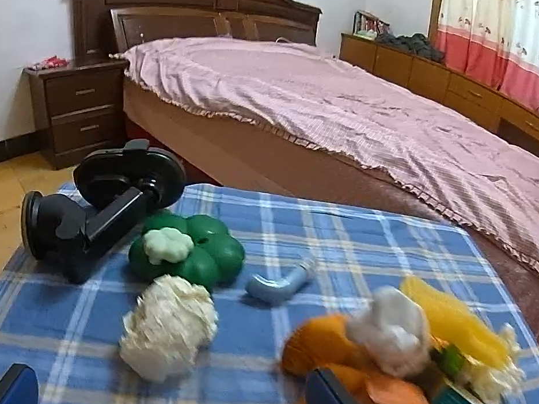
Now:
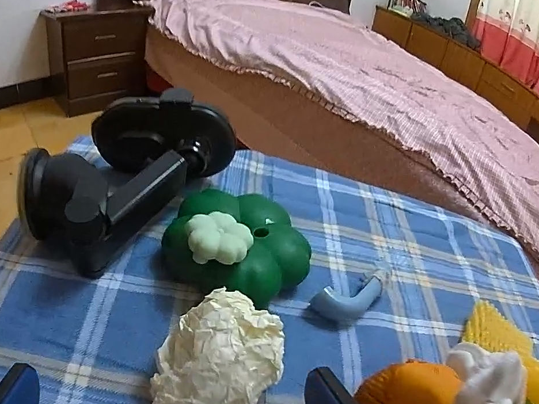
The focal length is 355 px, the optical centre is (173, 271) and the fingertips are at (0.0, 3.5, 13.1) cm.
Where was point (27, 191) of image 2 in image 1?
[28, 222]
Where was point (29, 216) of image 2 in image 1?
[30, 241]
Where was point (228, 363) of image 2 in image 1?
[168, 318]
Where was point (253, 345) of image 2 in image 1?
[185, 306]
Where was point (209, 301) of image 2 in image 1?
[156, 282]
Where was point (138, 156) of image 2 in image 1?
[109, 194]
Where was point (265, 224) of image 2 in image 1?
[207, 234]
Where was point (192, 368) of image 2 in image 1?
[144, 325]
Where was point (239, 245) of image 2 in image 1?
[181, 248]
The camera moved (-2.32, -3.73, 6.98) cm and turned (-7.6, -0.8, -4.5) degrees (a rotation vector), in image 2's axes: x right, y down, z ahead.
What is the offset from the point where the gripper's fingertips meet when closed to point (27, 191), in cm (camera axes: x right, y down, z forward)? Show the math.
Same point in image 1: (28, 222)
Lens distortion: large, but it has little effect on this depth
Without the rotation = (28, 222) rotated by (7.6, 0.8, 4.5) degrees = (36, 162)
Parallax in y = 162 - 191 = -29 px
Pixels from centre = 162 - 271 = -109 px
Depth = (focal length × move down - pixels from centre × move ahead) / parallax = (355 × (-3.73) - (-109) × 6.98) / (-29) = (-1324.15 - (-760.82)) / (-29) = -563.33 / (-29) = 19.4 cm
Right of the camera ≈ -8.6 cm
Down from the camera ≈ -4.7 cm
From the fingertips = (right, down, depth) - fingertips = (-8.6, -4.7, 19.4) - (0.0, 3.5, 13.1) = (-8.6, -8.2, 6.3) cm
Is that point where the fingertips would close? no
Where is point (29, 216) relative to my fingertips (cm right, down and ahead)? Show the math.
Same point in image 1: (30, 241)
Lens distortion: small
Without the rotation = (30, 241) rotated by (7.6, 0.8, 4.5) degrees = (37, 182)
Parallax in y = 182 - 216 = -34 px
Pixels from centre = 182 - 271 = -89 px
Depth = (focal length × move down - pixels from centre × move ahead) / parallax = (355 × (-3.73) - (-89) × 6.98) / (-34) = (-1324.15 - (-621.22)) / (-34) = -702.93 / (-34) = 20.7 cm
Right of the camera ≈ -8.9 cm
Down from the camera ≈ -3.4 cm
From the fingertips = (right, down, depth) - fingertips = (-8.9, -3.4, 20.7) - (0.0, 3.5, 13.1) = (-8.9, -6.9, 7.6) cm
Is that point where the fingertips would close? no
